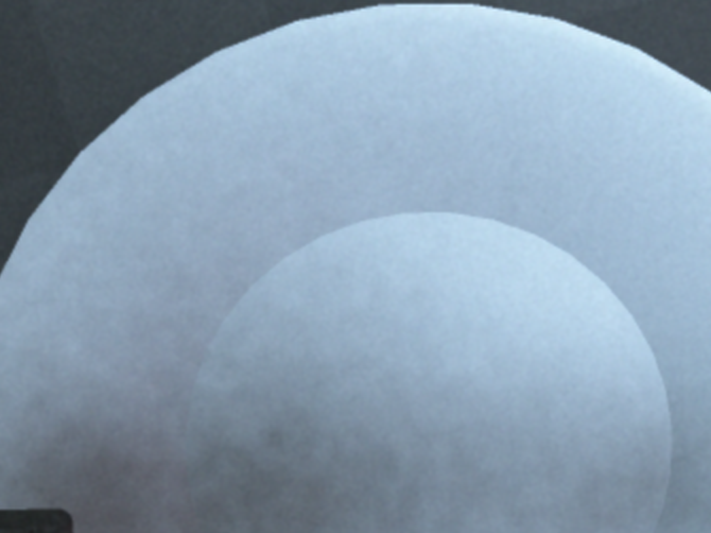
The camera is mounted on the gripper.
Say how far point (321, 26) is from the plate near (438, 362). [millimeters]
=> 61
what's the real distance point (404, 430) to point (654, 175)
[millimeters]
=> 62
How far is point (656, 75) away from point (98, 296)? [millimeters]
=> 97
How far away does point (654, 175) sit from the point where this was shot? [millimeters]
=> 162
